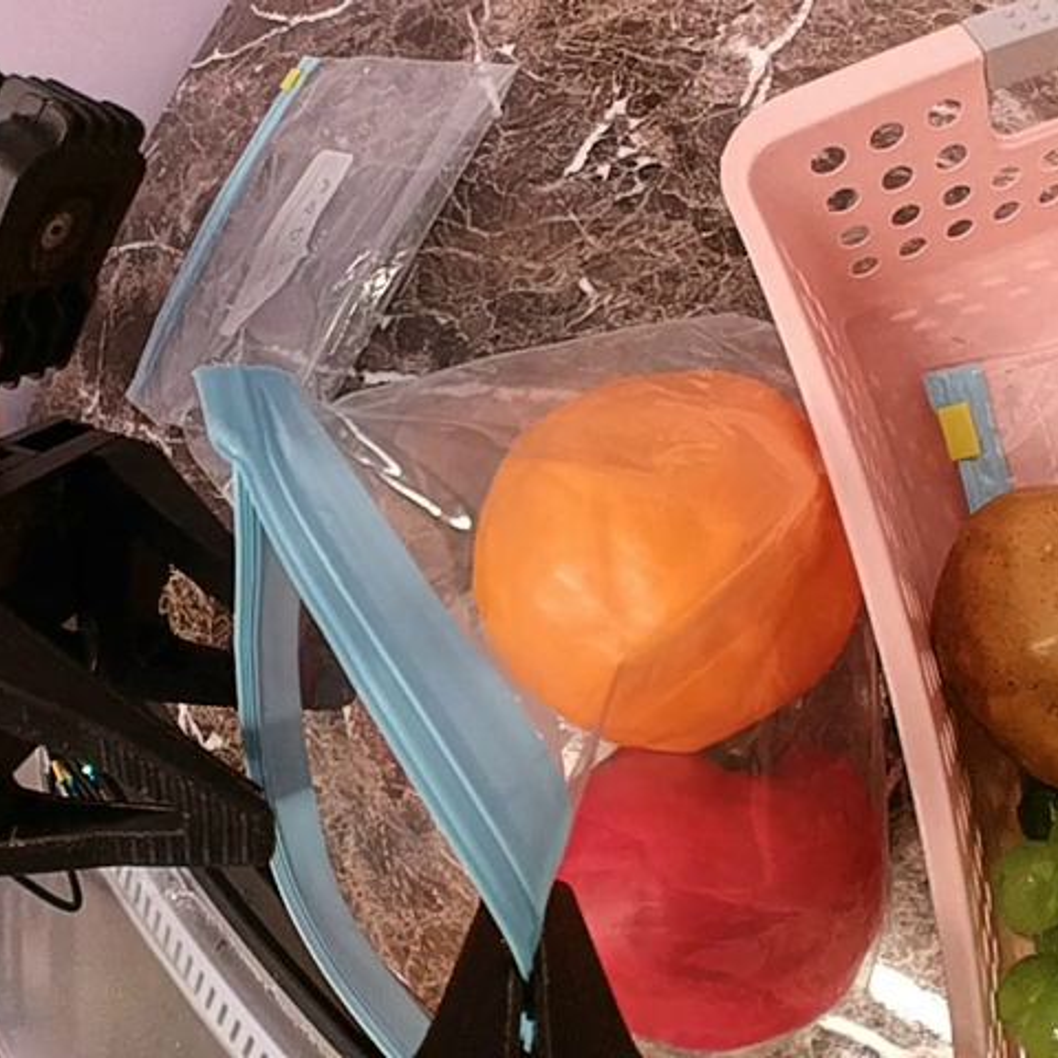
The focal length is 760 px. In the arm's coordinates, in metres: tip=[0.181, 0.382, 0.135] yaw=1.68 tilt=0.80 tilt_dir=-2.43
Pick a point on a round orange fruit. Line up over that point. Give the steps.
Round orange fruit: pixel (666, 589)
Spot straight below the gripper: (635, 856)
Error right in the image ~ 0.008 m
Error up in the image ~ 0.046 m
Image right, in the arm's axes = (cos(yaw), sin(yaw)) = (cos(1.68), sin(1.68)) = (-0.109, 0.994)
Image up, in the arm's axes = (-sin(yaw), cos(yaw)) = (-0.994, -0.109)
Move = error right * image right + error up * image up = 0.008 * (-0.109, 0.994) + 0.046 * (-0.994, -0.109) = (-0.047, 0.003) m
Target = tip + move = (0.181, 0.382) + (-0.047, 0.003) = (0.134, 0.385) m
Length of the move = sqrt((-0.047)**2 + 0.003**2) = 0.047 m
Lined up before the move (within 0.02 m)? 0.047 >= 0.02, so no
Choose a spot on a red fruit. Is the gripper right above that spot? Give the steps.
Red fruit: pixel (730, 887)
Spot straight below the gripper: (635, 856)
Error right in the image ~ 0.015 m
Error up in the image ~ -0.008 m
Image right, in the arm's axes = (cos(yaw), sin(yaw)) = (cos(1.68), sin(1.68)) = (-0.109, 0.994)
Image up, in the arm's axes = (-sin(yaw), cos(yaw)) = (-0.994, -0.109)
Move = error right * image right + error up * image up = 0.015 * (-0.109, 0.994) + (-0.008) * (-0.994, -0.109) = (0.006, 0.016) m
Target = tip + move = (0.181, 0.382) + (0.006, 0.016) = (0.187, 0.398) m
Length of the move = sqrt(0.006**2 + 0.016**2) = 0.017 m
Lined up (within 0.02 m)? 0.017 < 0.02, so yes
